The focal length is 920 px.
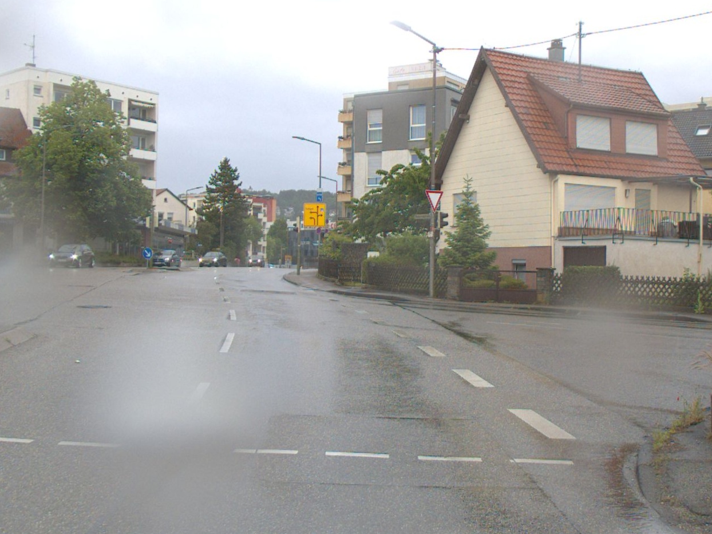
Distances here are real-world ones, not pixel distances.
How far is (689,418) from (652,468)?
6.18 feet

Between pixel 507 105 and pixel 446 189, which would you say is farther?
pixel 446 189

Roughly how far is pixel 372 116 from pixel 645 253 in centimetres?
3676

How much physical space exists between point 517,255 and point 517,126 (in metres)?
4.60

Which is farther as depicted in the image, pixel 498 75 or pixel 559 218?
pixel 498 75

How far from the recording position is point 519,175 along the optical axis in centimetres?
3422

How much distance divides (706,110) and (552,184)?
3040 centimetres

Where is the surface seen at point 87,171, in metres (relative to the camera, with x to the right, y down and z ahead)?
(-20.56, -6.94, 71.36)

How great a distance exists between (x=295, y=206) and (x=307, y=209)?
815 millimetres

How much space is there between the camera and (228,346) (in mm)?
14319

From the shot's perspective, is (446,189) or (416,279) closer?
(416,279)

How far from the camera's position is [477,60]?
118 ft

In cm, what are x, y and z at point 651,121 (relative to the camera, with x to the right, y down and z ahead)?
(1140, -536, 3534)

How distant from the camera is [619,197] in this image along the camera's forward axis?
33.8 metres

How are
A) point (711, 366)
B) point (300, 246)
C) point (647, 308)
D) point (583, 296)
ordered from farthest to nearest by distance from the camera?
point (300, 246) → point (583, 296) → point (647, 308) → point (711, 366)

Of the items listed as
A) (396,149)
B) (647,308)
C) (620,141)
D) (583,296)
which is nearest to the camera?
(647,308)

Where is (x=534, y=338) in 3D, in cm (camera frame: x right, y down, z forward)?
(327, 125, 1686)

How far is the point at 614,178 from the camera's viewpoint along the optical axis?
1326 inches

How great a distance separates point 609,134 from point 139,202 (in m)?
49.5

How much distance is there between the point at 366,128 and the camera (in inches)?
2557

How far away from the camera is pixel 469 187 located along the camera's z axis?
32525 millimetres

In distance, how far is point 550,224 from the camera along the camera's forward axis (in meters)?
32.6

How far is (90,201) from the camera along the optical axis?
236 ft
